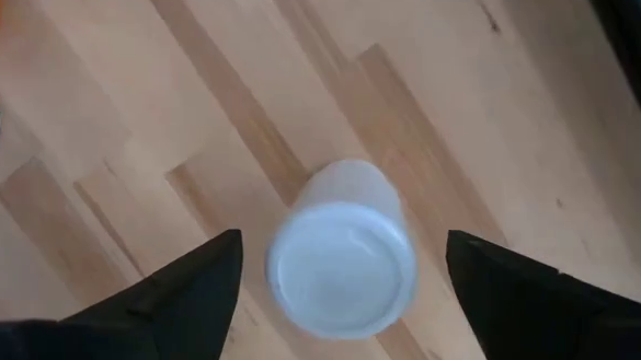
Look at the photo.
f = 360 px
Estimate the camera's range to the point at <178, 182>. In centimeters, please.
16.6 centimeters
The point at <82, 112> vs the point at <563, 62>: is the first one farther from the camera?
yes
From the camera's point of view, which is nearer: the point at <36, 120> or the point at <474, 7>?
the point at <474, 7>
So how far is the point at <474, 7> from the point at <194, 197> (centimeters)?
14.2 centimeters
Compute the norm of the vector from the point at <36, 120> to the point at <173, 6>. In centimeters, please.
9.0 centimeters
